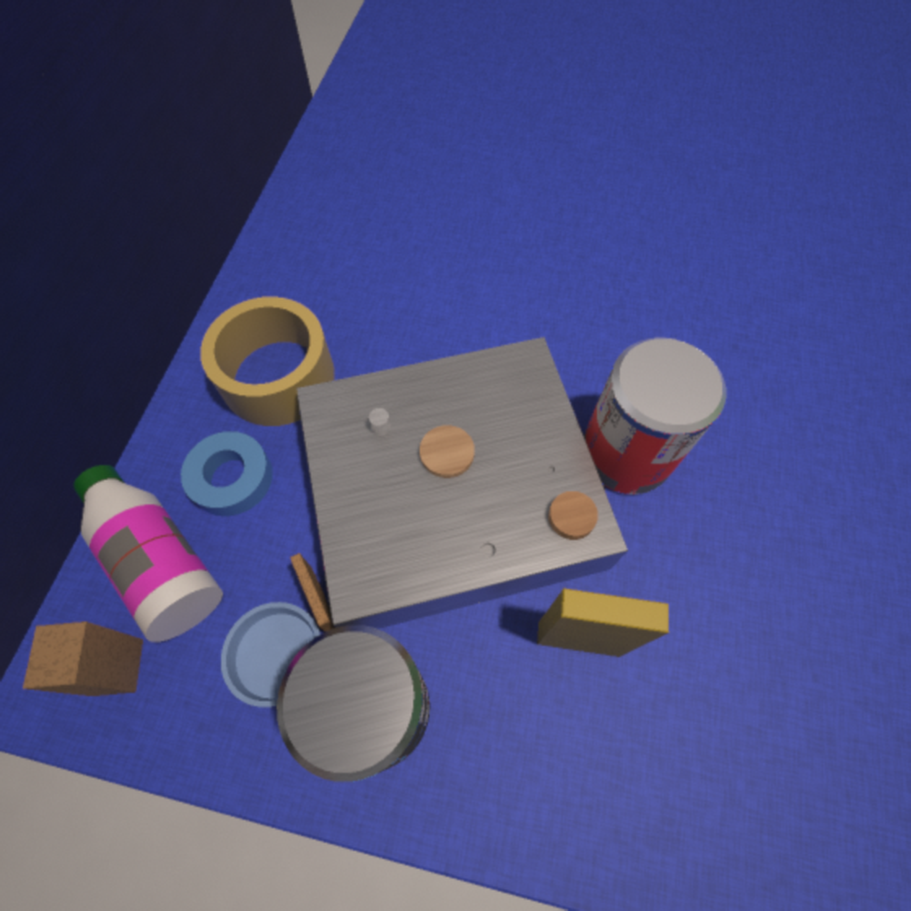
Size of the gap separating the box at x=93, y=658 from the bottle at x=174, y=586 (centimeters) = 1.0
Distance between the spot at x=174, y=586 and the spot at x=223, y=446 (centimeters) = 12.2
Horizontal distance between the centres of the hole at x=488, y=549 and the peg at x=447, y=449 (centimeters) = 7.7
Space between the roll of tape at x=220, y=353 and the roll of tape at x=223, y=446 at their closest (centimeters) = 1.8
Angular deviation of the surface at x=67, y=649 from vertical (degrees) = 90
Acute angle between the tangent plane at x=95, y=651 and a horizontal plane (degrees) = 90
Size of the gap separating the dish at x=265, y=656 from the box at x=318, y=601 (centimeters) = 0.4
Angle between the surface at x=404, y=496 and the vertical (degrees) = 90
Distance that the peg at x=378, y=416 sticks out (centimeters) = 1.5
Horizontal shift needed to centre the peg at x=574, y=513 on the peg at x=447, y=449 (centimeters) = 9.9
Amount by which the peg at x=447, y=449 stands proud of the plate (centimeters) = 0.6
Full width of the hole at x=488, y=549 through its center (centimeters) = 1.0
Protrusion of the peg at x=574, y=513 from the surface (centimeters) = 0.9
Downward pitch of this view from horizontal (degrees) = 64
